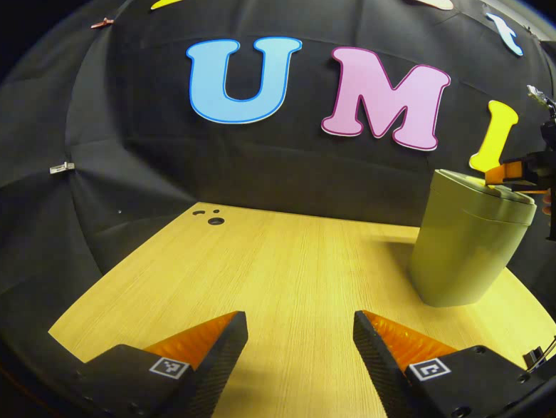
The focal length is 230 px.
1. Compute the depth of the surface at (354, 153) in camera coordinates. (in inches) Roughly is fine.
24
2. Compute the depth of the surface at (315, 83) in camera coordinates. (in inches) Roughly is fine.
21
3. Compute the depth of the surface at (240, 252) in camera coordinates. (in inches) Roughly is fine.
23
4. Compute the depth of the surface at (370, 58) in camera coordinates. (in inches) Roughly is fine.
18
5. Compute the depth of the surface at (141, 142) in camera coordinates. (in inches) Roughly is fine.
26
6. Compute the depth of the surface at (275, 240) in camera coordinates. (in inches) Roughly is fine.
25
